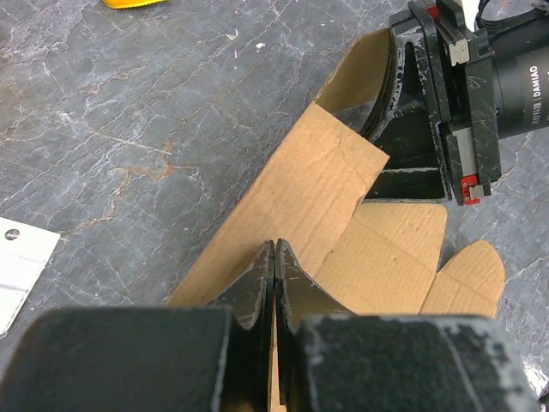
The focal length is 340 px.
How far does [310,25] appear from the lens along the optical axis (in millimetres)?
299

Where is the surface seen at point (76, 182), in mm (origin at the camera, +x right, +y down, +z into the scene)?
(-139, -17, 229)

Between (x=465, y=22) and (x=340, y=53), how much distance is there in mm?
168

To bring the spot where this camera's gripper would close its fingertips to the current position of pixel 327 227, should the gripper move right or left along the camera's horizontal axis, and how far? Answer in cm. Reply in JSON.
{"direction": "right", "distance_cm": 2.5}

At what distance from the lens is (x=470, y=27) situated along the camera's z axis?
0.467ft

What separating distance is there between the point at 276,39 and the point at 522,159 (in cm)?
24.6

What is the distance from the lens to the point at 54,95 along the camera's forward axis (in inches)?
9.52

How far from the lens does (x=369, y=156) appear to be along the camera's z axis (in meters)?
0.174

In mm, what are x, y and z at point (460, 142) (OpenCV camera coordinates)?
(90, -32, 166)

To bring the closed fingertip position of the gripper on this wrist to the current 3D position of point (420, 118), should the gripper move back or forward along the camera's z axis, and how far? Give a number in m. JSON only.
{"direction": "forward", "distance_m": 0.029}

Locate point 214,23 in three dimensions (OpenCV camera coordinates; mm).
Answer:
(-55, -155, 282)

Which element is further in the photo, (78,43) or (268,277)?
(78,43)

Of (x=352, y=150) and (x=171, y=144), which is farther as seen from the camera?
(x=171, y=144)

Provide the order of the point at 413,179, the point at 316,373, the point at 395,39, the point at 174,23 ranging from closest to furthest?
the point at 316,373, the point at 395,39, the point at 413,179, the point at 174,23

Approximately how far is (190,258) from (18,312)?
106mm

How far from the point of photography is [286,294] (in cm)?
8.7

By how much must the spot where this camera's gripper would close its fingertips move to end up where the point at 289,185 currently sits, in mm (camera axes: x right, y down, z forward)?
(7, -29, 12)

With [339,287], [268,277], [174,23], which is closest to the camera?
[268,277]

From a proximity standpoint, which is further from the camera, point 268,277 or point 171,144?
point 171,144

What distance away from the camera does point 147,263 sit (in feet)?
0.732

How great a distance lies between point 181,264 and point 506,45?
0.218 metres

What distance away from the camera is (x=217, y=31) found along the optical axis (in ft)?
0.920

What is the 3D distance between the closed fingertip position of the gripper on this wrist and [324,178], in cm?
4.4

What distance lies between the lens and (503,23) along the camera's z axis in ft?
0.528

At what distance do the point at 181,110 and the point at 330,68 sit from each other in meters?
0.133

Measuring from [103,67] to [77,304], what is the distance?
173 mm

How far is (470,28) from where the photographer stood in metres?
0.142
